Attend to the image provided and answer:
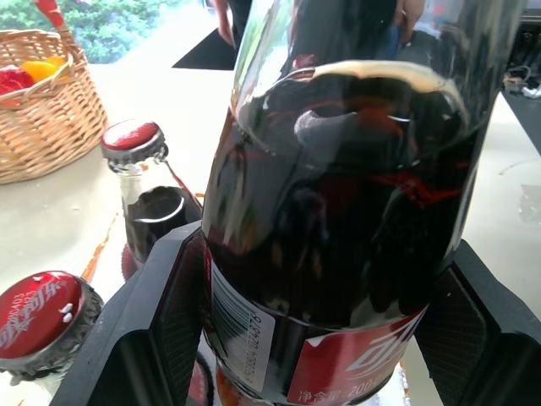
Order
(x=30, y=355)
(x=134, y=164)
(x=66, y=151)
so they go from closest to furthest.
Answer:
(x=30, y=355)
(x=134, y=164)
(x=66, y=151)

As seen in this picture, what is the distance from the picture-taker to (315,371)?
65 mm

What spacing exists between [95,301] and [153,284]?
0.151 ft

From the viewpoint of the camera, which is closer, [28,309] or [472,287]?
[472,287]

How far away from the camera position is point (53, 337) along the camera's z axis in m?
0.090

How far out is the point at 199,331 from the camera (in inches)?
3.25

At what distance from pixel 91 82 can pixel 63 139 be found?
0.265 feet

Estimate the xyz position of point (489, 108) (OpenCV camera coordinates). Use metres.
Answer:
(0.041, -0.018, 0.062)

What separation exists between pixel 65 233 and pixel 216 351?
312mm

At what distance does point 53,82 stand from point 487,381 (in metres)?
0.419

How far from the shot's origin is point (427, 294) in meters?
0.065

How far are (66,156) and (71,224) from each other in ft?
0.328

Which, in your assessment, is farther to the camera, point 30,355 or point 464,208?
point 30,355

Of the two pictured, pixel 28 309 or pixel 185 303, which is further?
pixel 28 309

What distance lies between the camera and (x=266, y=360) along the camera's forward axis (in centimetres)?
6.6

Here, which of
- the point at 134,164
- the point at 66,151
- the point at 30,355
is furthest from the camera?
the point at 66,151

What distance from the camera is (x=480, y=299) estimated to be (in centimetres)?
6.2

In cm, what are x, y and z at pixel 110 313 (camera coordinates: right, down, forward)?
(-3.1, 2.1, 6.3)

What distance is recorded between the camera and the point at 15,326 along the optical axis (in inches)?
3.57

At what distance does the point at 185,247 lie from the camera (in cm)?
7.7

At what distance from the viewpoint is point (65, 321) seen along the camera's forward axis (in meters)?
0.092

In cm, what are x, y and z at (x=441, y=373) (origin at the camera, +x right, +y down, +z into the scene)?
(3.7, 3.7, 7.1)

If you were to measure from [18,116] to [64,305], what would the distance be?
33.0cm
